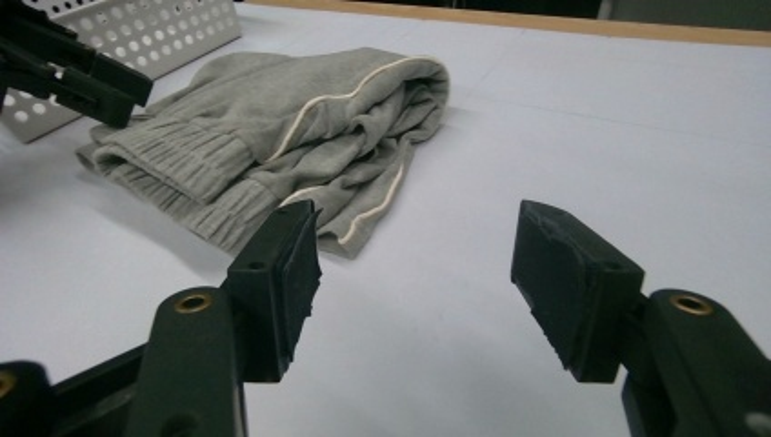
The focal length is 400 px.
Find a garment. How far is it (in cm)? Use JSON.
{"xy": [300, 119], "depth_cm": 23.9}
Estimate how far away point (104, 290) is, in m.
0.217
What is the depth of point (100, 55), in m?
0.281
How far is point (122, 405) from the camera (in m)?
0.062
